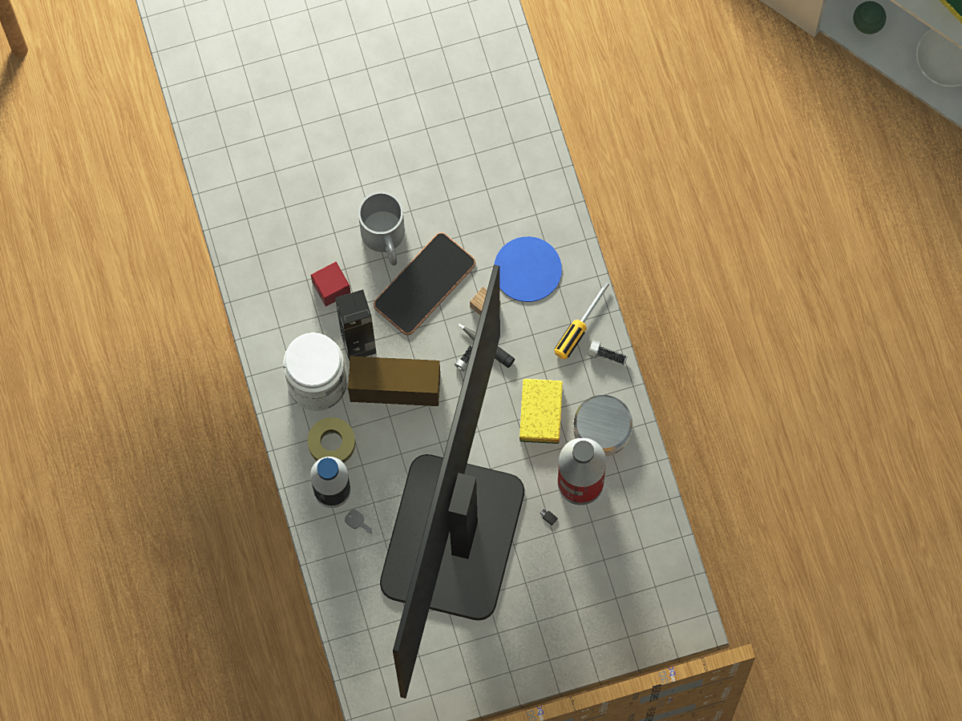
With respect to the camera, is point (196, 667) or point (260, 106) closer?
point (260, 106)

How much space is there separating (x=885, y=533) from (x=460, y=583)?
3.322 ft

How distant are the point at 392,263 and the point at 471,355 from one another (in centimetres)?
51.6

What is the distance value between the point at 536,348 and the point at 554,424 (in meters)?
0.128

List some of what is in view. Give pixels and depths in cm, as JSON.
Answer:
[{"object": "jar", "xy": [315, 372], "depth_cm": 475.6}, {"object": "mug", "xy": [381, 223], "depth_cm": 494.6}]

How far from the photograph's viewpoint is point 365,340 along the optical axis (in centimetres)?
481.3

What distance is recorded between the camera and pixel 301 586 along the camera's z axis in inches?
216.80

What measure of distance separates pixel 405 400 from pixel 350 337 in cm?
13.9

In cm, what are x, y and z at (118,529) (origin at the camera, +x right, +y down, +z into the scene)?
(-59.9, 27.9, 553.6)

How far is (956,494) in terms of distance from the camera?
554.2 centimetres

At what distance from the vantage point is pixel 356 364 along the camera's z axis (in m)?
4.815

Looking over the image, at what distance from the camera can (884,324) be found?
5624 millimetres

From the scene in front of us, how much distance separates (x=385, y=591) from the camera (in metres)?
4.786

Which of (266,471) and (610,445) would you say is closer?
(610,445)

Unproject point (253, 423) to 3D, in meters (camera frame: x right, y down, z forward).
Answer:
(-0.378, 0.105, 5.584)

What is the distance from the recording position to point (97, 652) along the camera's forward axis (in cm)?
547.8

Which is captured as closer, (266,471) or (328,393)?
(328,393)

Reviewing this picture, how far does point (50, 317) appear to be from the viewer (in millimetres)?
5638
